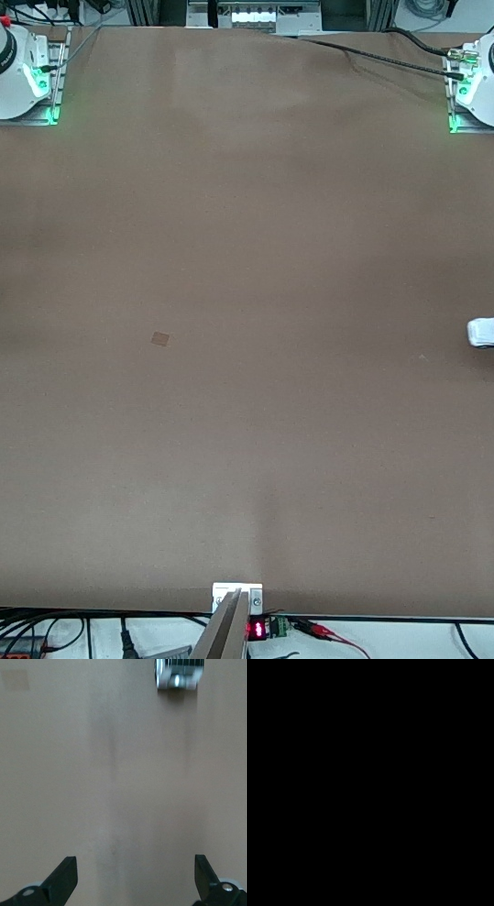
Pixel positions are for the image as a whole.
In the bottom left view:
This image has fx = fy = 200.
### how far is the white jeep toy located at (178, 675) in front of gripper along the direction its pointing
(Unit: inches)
~2.9in

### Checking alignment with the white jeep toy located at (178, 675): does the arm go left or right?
right

